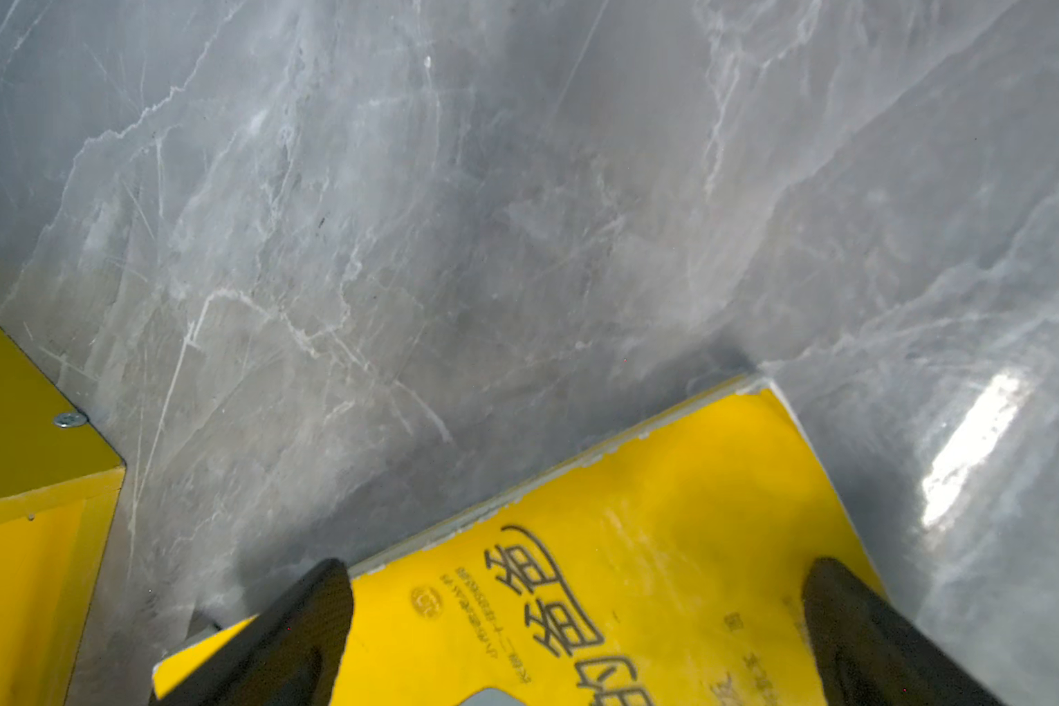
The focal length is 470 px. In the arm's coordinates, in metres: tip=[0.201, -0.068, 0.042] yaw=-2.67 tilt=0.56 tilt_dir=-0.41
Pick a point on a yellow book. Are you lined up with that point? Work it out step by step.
Yellow book: at (645, 525)
Spot straight below the gripper: (591, 549)
Gap right in the image ≈ 0.012 m
Gap up in the image ≈ 0.008 m
Image right, in the arm's axes = (cos(yaw), sin(yaw)) = (cos(-2.67), sin(-2.67)) = (-0.891, -0.454)
Image up, in the arm's axes = (-sin(yaw), cos(yaw)) = (0.454, -0.891)
Move = gap right · image right + gap up · image up = 0.012 · (-0.891, -0.454) + 0.008 · (0.454, -0.891) = (-0.007, -0.013) m
Goal = tip + move = (0.201, -0.068) + (-0.007, -0.013) = (0.194, -0.081) m
Distance to move = √((-0.007)² + (-0.013)²) = 0.015 m
Lined up (within 0.02 m)? 0.015 < 0.02, so yes
